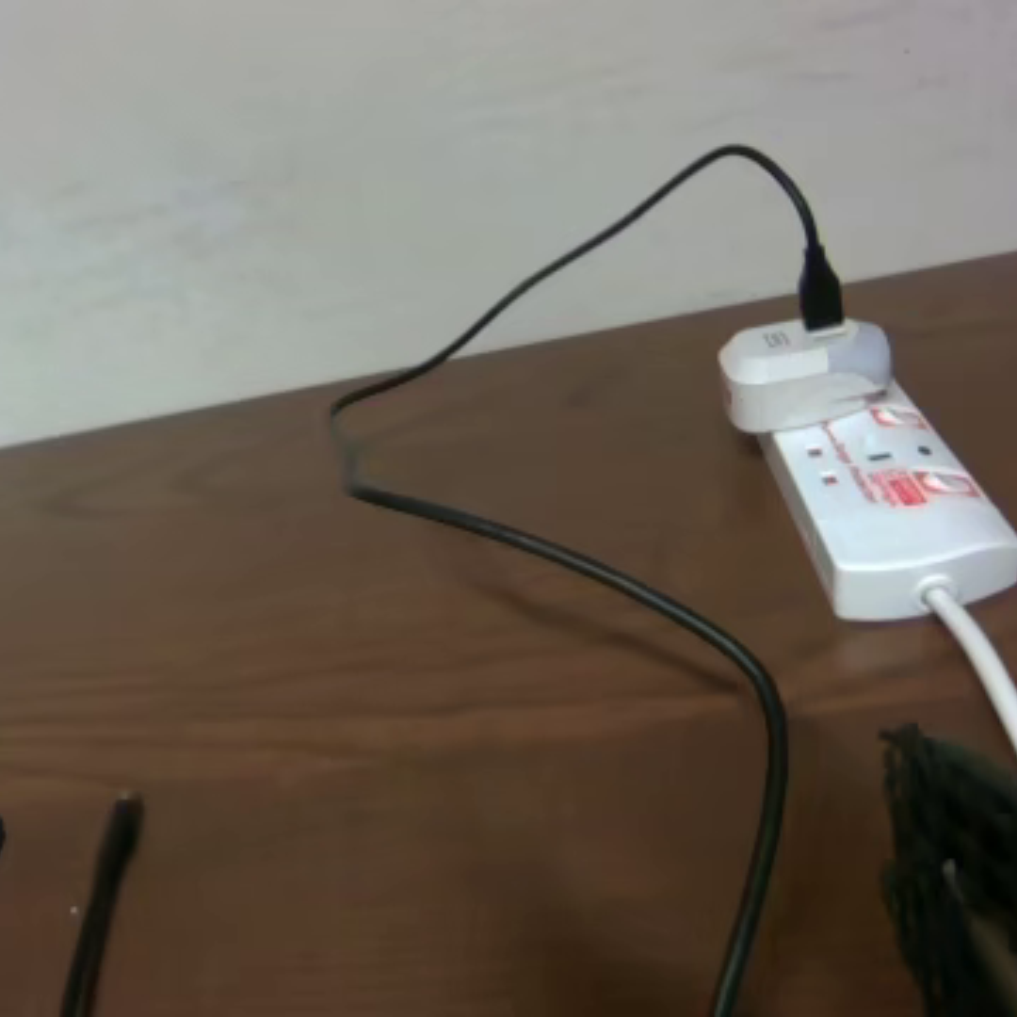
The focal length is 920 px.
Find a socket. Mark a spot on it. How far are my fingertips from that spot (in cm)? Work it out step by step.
Where the fingertips would meet: pixel (409, 841), depth ≈ 9.5 cm
Socket: pixel (908, 532), depth ≈ 32.8 cm
Forward = object depth − fingertip depth = 32.8 − 9.5 = 23.3 cm
Right of the fingertips ≈ 17.9 cm
Down from the fingertips ≈ -2.5 cm
Straight-line distance = √(forward² + right² + down²) = √(23.3² + 17.9² + (-2.5)²) = 29.5 cm
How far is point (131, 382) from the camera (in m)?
0.649
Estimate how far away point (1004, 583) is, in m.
0.324
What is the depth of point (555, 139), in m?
0.547
